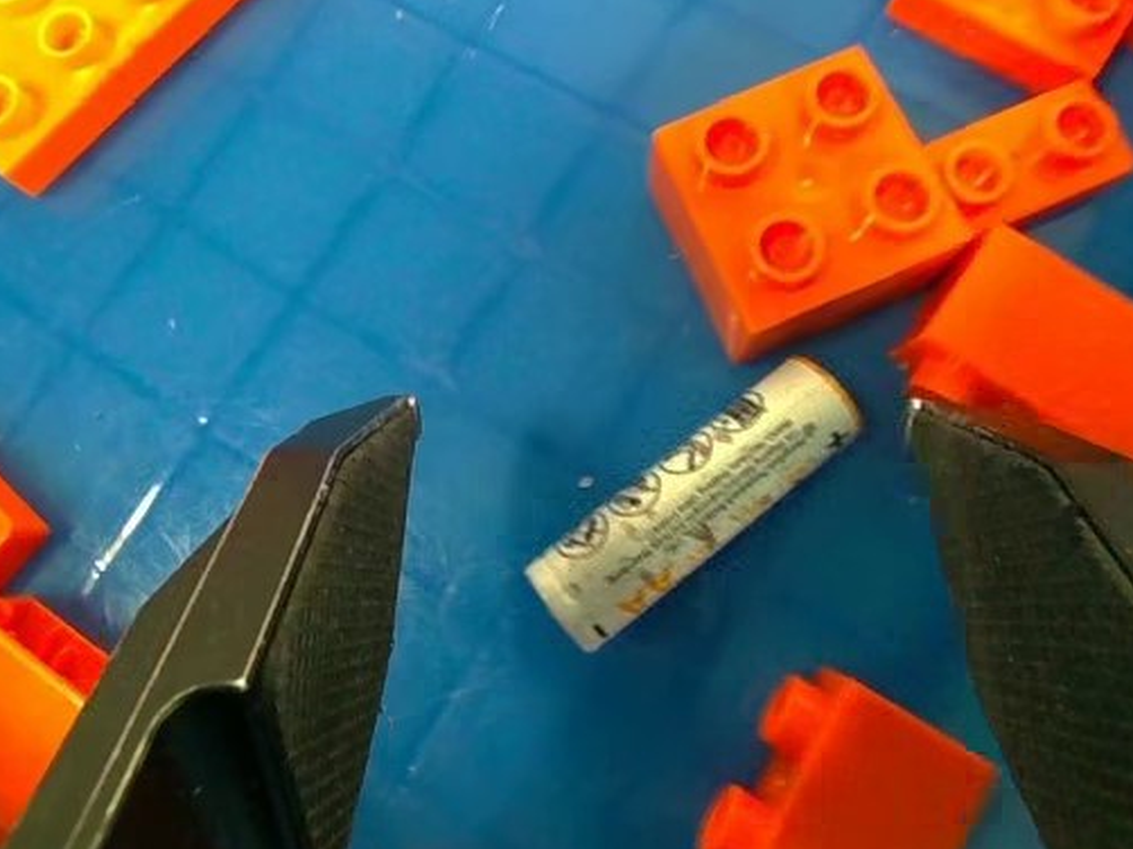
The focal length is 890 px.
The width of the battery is 14 mm.
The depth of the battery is 116 mm.
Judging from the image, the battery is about 48 mm long.
